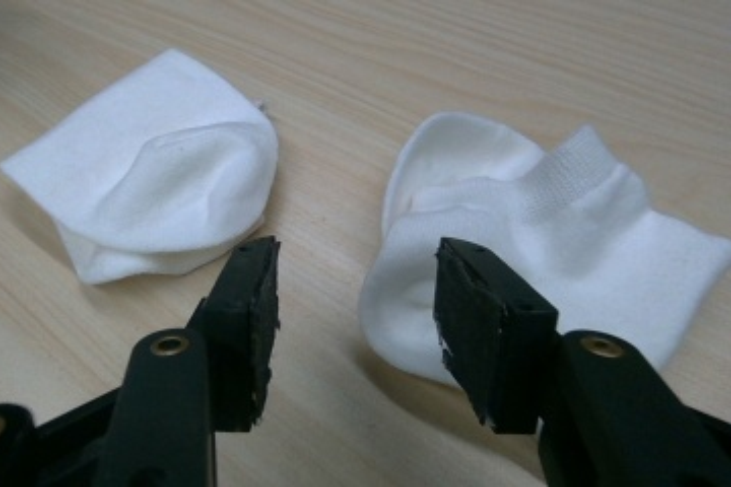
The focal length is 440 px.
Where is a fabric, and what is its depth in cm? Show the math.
Pixel: (147, 175)
Edges: (63, 241), (254, 107)
Apparent size = √((254 − 63)² + (241 − 107)²) = 233 px
True size ≈ 8.3 cm
Distance from the camera = focal length × true size ÷ apparent size = 440 × 8.3 ÷ 233 = 15.7 cm
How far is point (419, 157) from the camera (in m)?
0.142
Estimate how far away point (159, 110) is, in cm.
17.0
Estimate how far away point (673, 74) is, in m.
0.195
